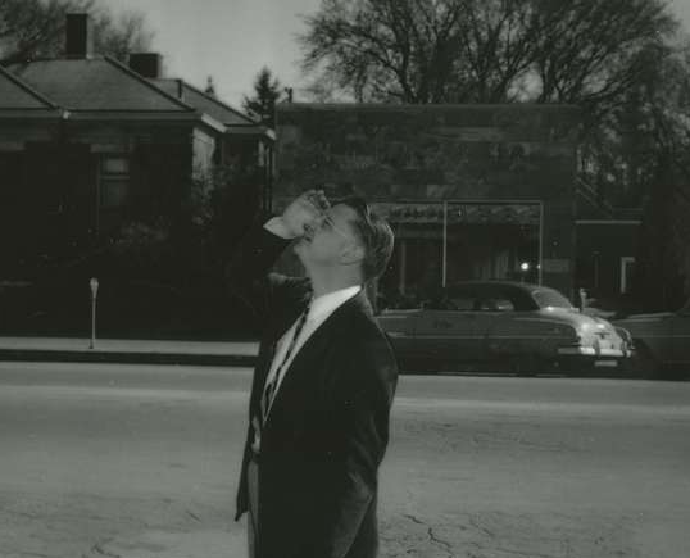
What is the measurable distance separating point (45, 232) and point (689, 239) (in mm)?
28655

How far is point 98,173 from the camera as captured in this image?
35.2 metres

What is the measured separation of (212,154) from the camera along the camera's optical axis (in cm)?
3742

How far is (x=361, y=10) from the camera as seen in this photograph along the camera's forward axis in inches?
1830

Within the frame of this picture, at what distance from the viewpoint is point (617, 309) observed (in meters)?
46.5

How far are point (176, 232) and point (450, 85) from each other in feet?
62.8

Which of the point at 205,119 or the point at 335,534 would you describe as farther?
the point at 205,119

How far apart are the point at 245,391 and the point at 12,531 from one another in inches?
298

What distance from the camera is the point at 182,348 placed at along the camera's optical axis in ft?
76.3

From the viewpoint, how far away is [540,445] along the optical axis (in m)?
10.7

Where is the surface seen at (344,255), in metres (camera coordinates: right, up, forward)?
(0.00, 0.06, 3.27)

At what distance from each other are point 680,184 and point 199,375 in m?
50.4

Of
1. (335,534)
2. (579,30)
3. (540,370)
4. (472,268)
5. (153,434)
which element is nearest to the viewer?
(335,534)

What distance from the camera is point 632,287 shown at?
51.0 m

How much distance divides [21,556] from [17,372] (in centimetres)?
1061

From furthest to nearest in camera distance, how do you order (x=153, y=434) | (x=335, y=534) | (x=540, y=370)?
1. (x=540, y=370)
2. (x=153, y=434)
3. (x=335, y=534)

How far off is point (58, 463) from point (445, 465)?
2759mm

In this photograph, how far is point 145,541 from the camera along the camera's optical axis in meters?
6.93

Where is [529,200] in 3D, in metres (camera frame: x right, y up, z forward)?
(4.33, 1.84, 31.76)

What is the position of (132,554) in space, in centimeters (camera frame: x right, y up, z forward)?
(-107, -139, 664)

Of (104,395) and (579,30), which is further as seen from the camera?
(579,30)

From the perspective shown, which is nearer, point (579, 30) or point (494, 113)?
point (494, 113)

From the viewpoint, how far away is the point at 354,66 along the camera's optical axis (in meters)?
46.8
